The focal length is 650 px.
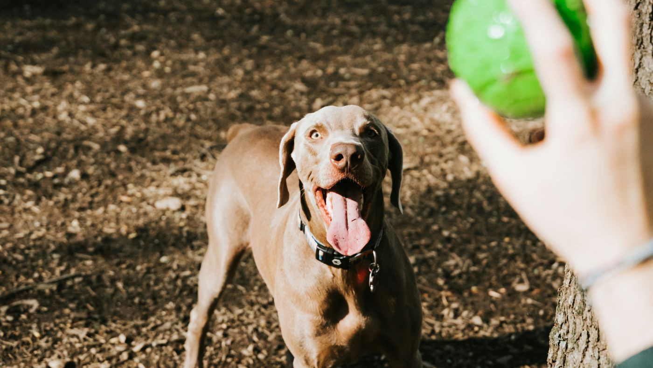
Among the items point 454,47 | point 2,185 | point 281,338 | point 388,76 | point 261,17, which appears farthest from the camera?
point 261,17

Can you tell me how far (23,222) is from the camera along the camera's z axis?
557 centimetres

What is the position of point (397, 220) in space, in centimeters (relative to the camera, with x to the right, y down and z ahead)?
(61, 31, 556)

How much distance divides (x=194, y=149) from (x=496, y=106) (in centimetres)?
550

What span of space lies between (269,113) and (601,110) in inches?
252

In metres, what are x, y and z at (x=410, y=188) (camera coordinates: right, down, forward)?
(0.77, 0.04, 5.93)

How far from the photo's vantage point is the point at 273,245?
12.0ft

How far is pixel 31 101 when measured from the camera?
24.2 feet

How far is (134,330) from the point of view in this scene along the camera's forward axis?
14.9ft

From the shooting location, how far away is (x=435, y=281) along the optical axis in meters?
4.89

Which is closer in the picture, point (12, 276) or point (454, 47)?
point (454, 47)

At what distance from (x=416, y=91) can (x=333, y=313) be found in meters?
4.79

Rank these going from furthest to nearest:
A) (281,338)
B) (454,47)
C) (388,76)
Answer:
(388,76) > (281,338) > (454,47)

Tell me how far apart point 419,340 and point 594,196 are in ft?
8.35

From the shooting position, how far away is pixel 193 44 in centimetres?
877

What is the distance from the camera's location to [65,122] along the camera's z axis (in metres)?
7.00

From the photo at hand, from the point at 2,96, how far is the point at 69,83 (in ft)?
2.43

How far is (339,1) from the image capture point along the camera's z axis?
9945 mm

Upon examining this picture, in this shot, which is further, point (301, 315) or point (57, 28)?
point (57, 28)

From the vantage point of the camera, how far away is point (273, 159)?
4035mm

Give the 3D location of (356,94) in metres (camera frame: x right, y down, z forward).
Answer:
(0.34, -1.04, 7.51)

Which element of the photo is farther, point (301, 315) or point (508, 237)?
point (508, 237)

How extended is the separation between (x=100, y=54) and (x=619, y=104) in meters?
8.43
